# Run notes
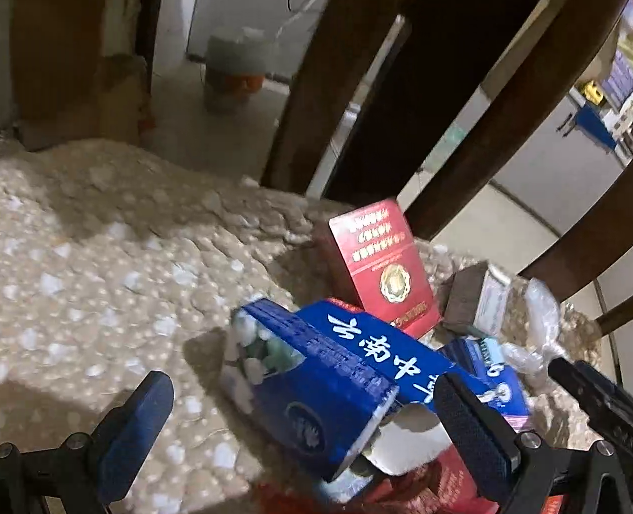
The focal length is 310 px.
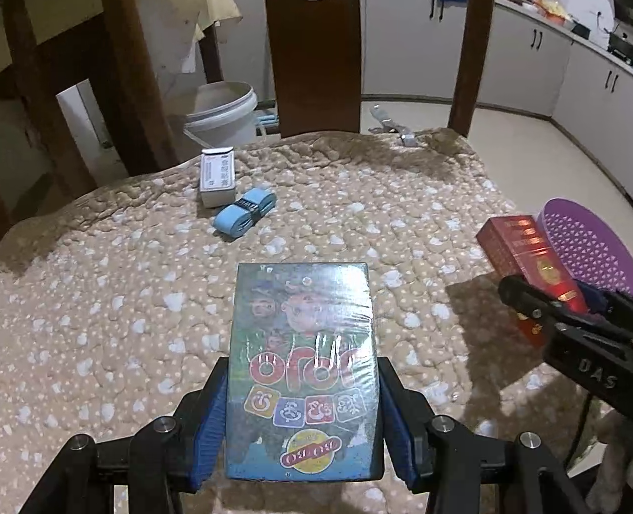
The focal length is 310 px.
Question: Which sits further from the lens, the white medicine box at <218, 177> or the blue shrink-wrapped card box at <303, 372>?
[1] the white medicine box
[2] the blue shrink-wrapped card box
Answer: [1]

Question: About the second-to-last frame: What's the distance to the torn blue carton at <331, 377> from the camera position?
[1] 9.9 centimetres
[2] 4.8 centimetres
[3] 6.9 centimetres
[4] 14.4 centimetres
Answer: [1]

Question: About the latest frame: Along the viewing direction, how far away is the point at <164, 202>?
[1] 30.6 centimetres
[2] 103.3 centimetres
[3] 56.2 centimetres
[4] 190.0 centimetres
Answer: [1]

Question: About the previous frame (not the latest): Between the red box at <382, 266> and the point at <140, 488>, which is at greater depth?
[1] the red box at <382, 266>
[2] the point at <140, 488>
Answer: [1]

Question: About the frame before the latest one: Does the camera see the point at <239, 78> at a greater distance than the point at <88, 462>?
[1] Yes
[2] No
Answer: [1]

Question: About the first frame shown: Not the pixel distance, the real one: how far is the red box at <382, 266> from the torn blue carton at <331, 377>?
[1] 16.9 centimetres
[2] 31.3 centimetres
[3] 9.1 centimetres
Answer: [3]

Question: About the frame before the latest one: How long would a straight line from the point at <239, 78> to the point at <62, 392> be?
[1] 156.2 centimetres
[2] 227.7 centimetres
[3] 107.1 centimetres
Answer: [3]

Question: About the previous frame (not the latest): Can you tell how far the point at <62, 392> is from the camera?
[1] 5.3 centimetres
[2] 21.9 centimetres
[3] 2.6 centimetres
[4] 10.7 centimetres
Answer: [4]

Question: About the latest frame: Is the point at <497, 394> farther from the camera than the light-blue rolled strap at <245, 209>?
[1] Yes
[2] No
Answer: [2]

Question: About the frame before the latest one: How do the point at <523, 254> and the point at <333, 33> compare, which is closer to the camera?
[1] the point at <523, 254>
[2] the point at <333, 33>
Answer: [2]

